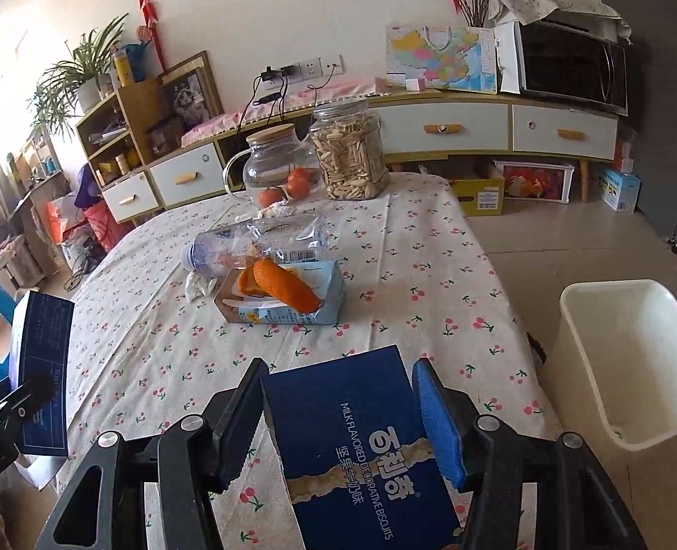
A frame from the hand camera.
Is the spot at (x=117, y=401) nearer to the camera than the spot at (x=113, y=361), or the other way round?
the spot at (x=117, y=401)
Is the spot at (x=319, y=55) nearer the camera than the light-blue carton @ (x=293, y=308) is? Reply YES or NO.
NO
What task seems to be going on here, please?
Possibly clearing rubbish off the table.
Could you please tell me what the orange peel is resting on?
A light-blue carton.
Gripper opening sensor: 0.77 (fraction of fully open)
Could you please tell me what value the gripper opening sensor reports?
0.77 of fully open.
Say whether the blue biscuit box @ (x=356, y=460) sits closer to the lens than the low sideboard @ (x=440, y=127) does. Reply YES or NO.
YES
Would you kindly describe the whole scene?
A table with a cherry-patterned cloth stands in a home, holding items such as a plastic bottle, a glass jug and a filled jar. Black gripper jaws reach in from the bottom around a dark blue box. Behind the table there is a long low cabinet with white drawers and a microwave on top, and a plant stands to the left.
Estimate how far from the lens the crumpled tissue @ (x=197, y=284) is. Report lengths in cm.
33.7cm
